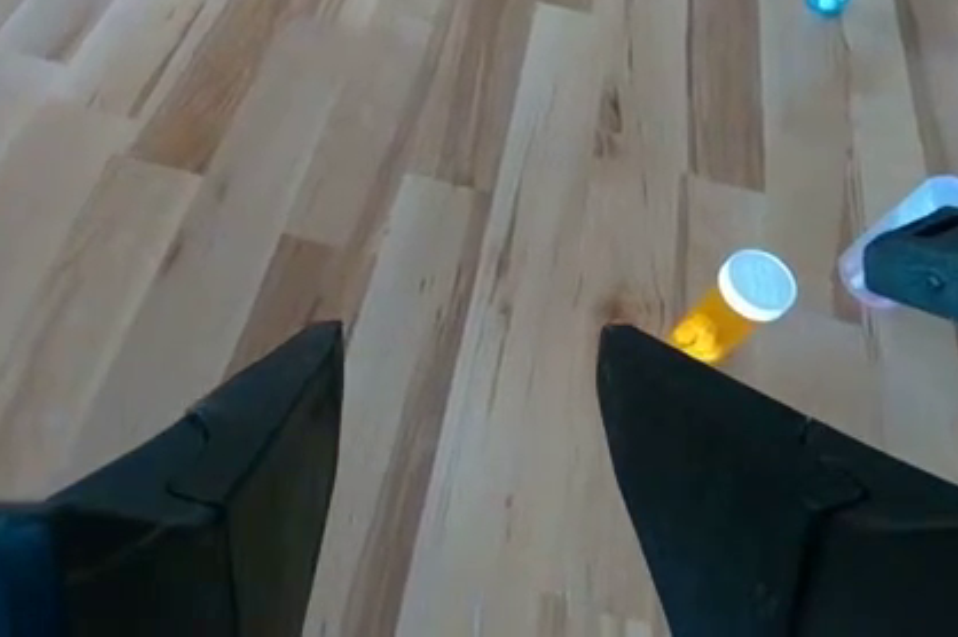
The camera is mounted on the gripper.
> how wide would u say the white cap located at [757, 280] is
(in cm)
2.7
